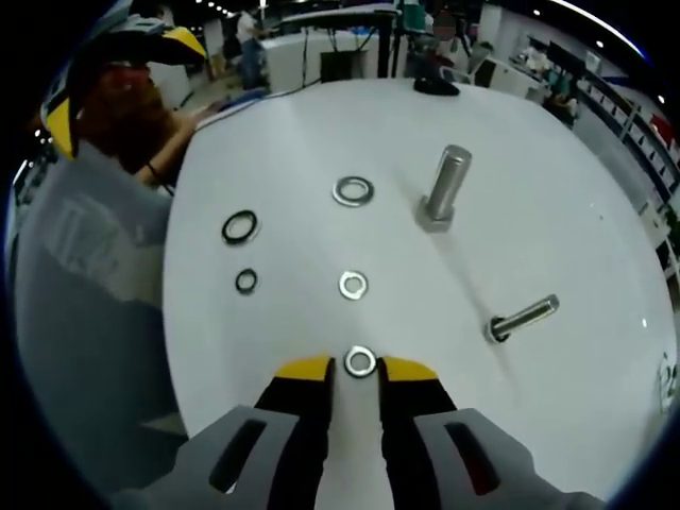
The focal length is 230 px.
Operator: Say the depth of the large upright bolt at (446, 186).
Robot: about 13.5 centimeters
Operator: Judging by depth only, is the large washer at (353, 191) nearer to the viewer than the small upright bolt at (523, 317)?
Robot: nope
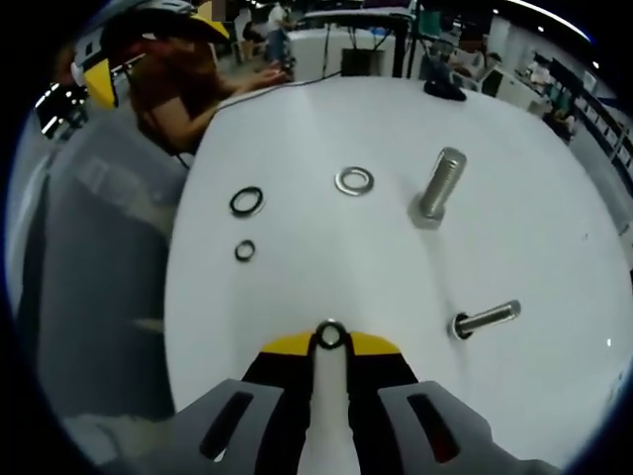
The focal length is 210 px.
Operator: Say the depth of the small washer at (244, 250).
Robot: about 15.9 centimeters
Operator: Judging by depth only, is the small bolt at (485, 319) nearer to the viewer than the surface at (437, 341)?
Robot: yep
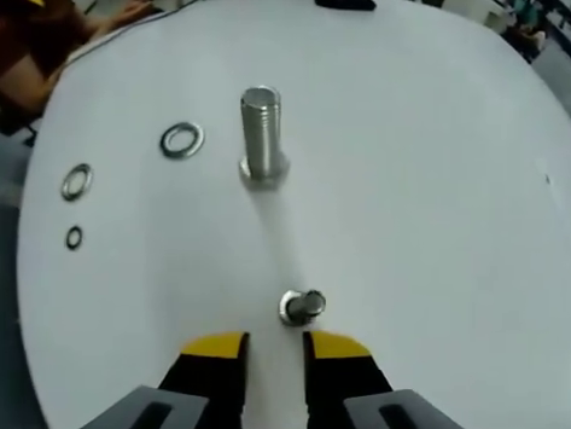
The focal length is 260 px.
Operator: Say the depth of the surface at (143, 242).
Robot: about 14.7 centimeters
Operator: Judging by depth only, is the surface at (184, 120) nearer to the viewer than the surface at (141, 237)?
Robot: nope
